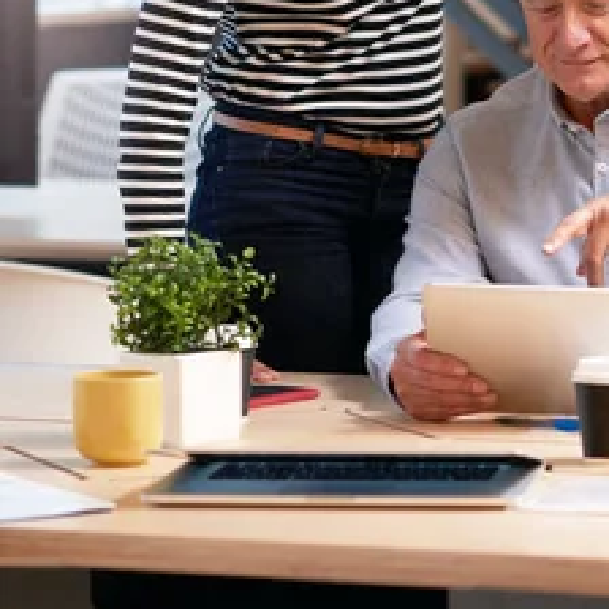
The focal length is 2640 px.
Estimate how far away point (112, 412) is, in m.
2.532
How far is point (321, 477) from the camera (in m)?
2.379
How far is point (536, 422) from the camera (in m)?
2.746
